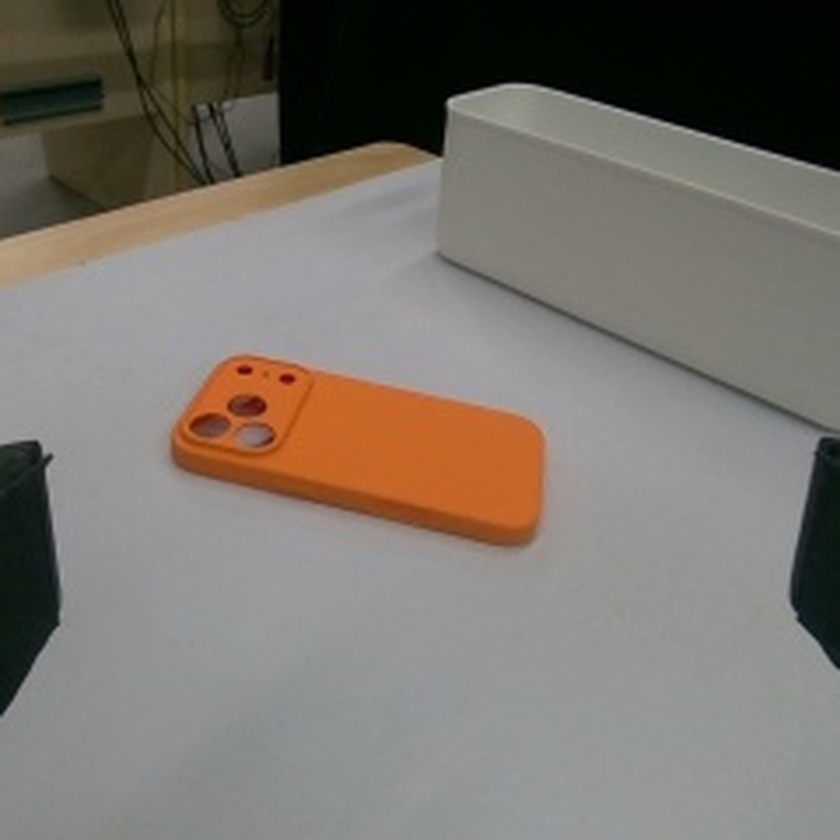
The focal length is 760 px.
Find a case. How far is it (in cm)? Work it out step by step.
Pixel: (358, 449)
Edge pixels: (189, 406), (543, 488)
Apparent span = sqrt((543 - 189)**2 + (488 - 406)**2) = 363 px
Real span ~ 15.0 cm
Distance = focal length * real span / apparent span = 760 * 15.0 / 363 = 31.4 cm
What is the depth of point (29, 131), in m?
1.420
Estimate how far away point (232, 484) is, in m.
0.306
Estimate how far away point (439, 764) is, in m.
0.221
